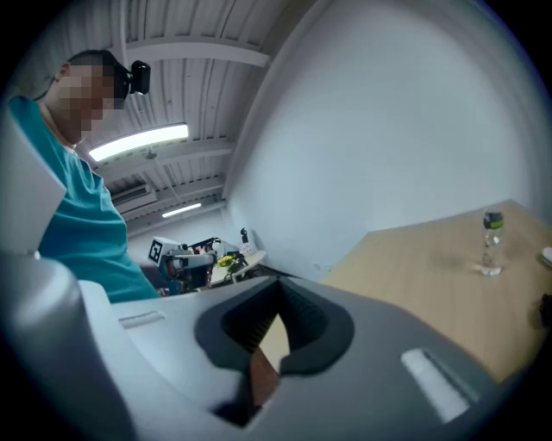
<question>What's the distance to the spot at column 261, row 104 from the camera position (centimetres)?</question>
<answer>Roughly 132.0 centimetres.</answer>
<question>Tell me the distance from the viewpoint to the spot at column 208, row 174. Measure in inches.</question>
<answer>Close to 124.0 inches.</answer>
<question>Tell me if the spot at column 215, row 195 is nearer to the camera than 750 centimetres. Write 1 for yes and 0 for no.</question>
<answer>1</answer>
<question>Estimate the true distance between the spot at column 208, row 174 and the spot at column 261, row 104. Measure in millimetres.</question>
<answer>2495 millimetres or so.</answer>
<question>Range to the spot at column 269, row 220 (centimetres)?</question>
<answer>Its depth is about 210.6 centimetres.</answer>
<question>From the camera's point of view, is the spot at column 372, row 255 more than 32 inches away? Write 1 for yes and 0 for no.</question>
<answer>0</answer>
